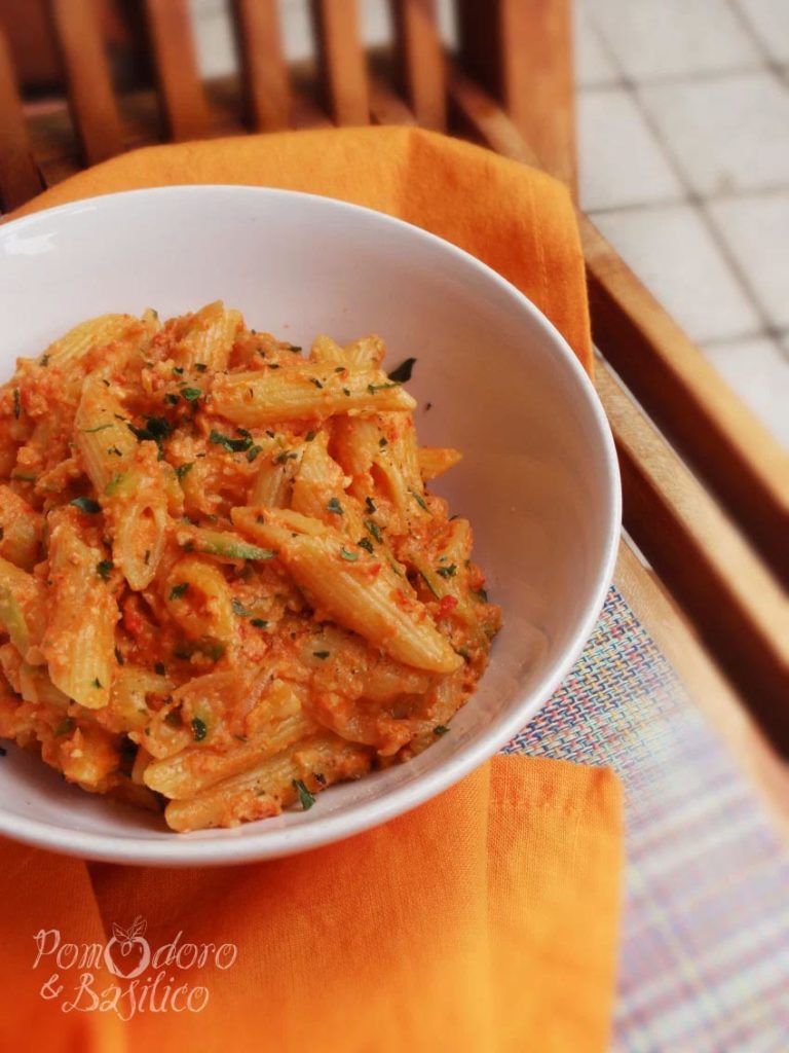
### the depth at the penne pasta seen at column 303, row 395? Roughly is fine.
Looks like 17 inches.

